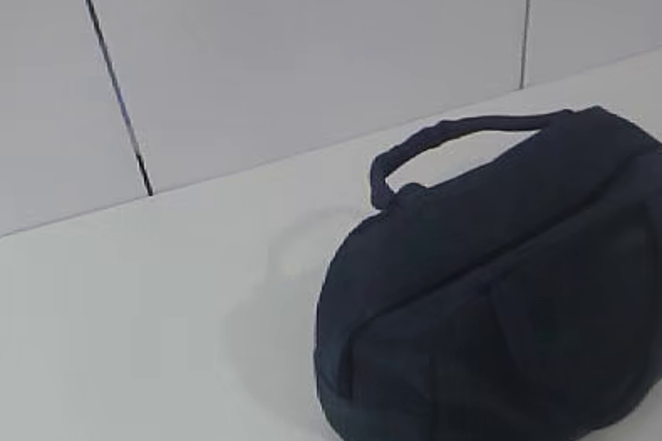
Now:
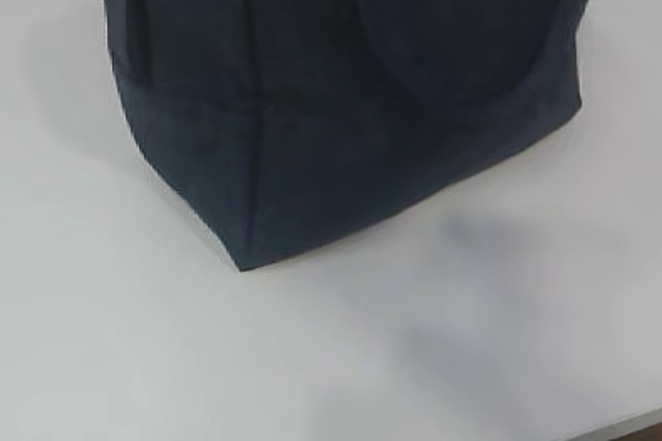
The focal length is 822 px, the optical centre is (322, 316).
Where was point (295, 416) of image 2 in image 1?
out of view
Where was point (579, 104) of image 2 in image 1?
out of view
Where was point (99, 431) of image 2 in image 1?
out of view
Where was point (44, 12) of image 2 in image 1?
[233, 289]
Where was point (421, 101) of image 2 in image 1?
[557, 402]
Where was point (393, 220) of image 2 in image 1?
out of view
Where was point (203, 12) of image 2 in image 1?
[396, 361]
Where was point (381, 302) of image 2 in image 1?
out of view
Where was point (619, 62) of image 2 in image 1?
out of view
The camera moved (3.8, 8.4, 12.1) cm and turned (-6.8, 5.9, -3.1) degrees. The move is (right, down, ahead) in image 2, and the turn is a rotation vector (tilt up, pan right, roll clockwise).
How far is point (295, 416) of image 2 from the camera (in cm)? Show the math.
In image 1: out of view, so can't triangulate
Estimated depth ≈ 33.6 cm
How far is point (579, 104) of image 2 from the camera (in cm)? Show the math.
In image 1: out of view, so can't triangulate
Estimated depth ≈ 44.5 cm
